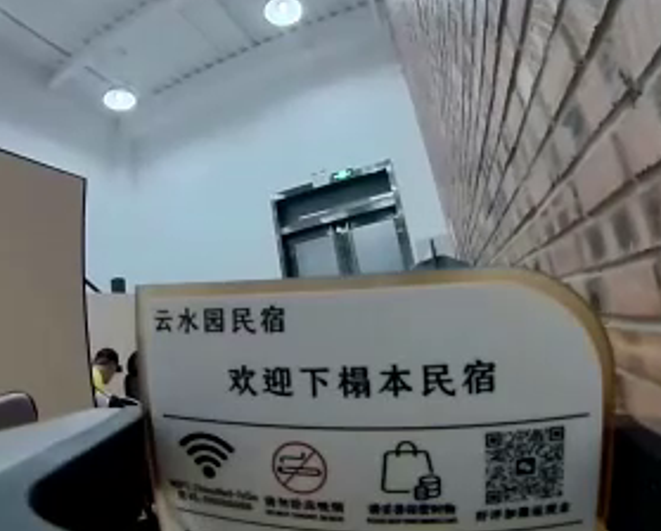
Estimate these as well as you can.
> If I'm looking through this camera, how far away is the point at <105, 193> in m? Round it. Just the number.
5.7
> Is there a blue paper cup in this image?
no
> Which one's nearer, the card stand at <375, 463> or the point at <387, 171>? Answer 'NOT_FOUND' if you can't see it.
card stand at <375, 463>
